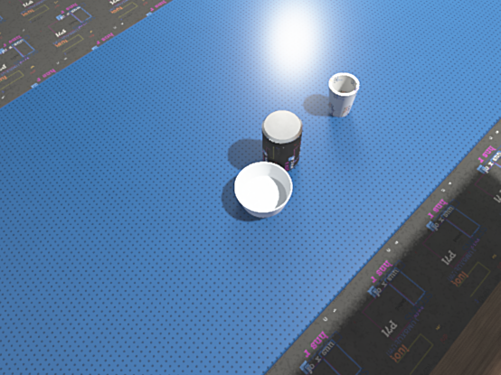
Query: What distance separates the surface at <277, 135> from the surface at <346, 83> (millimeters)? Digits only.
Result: 230
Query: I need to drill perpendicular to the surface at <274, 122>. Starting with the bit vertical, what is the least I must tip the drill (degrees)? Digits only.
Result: 0
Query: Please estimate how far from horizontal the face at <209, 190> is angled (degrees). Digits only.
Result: 0
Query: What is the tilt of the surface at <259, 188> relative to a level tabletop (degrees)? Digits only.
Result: 0
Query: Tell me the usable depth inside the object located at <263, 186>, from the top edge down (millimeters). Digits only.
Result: 37
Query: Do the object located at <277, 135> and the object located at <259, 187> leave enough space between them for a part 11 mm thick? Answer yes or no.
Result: No
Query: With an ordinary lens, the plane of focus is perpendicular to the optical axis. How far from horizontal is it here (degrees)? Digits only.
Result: 29
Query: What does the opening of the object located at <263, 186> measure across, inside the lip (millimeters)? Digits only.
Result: 103
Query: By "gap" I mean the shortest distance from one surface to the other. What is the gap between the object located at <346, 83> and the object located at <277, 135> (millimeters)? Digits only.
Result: 111
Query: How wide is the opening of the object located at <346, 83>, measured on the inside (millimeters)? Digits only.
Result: 51
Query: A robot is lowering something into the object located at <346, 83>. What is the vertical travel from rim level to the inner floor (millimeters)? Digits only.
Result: 73
